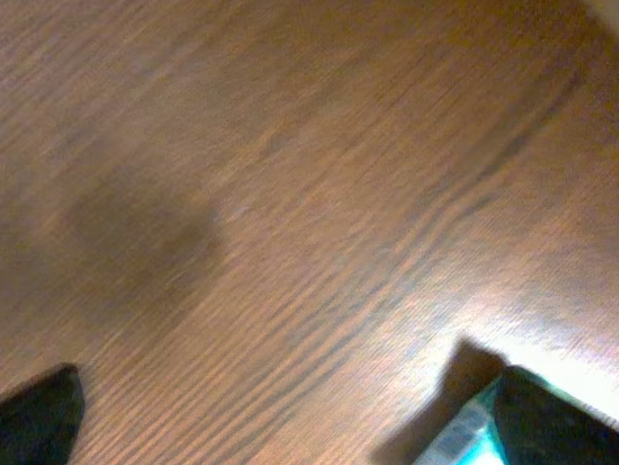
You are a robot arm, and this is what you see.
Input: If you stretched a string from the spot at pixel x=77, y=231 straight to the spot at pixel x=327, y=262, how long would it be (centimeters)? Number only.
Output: 11.1
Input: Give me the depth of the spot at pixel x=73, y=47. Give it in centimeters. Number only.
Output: 18.6
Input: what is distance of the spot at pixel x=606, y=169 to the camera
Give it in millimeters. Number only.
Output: 214
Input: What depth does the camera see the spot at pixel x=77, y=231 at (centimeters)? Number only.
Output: 18.0
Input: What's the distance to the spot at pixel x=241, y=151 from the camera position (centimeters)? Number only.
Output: 19.2
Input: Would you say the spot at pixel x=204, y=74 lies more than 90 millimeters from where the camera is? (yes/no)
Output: yes
